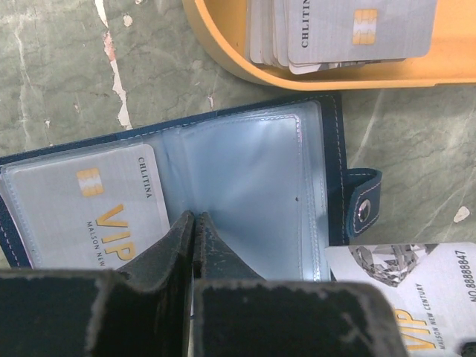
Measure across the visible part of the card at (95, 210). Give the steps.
True size ~ 6.3 cm
Opposite edges: (16, 223), (164, 200)
Apparent size = sqrt((164 - 16)**2 + (223 - 200)**2) = 150 px
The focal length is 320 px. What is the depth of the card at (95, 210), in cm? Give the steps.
Distance = focal length * true size / apparent size = 320 * 6.3 / 150 = 13.4 cm
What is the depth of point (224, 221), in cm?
14.7
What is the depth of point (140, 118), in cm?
13.7
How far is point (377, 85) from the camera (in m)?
0.102
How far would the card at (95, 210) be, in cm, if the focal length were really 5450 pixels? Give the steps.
Distance = focal length * true size / apparent size = 5450 * 6.3 / 150 = 228.9 cm
